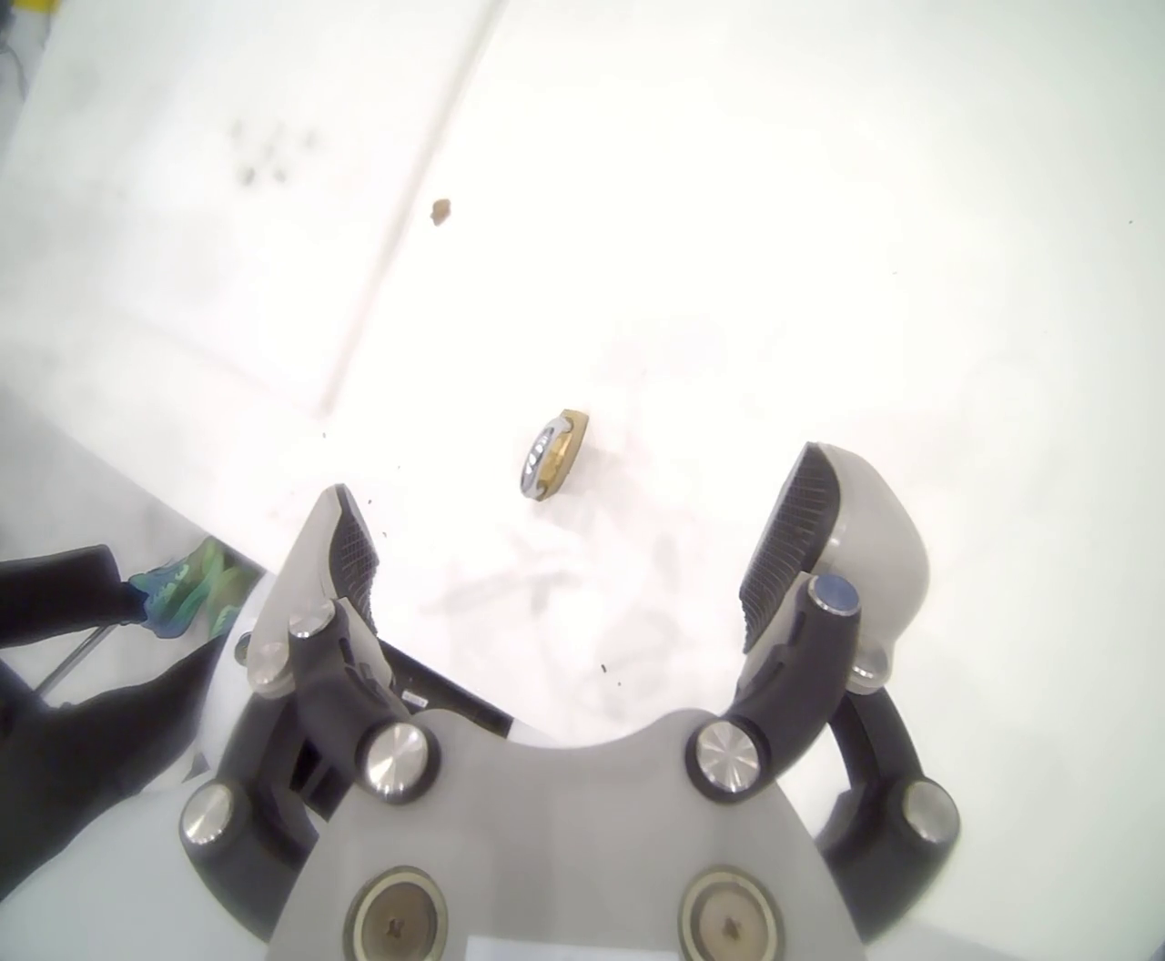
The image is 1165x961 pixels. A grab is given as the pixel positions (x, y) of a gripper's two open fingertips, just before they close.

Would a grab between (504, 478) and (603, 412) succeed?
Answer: Yes

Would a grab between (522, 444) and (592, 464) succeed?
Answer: Yes

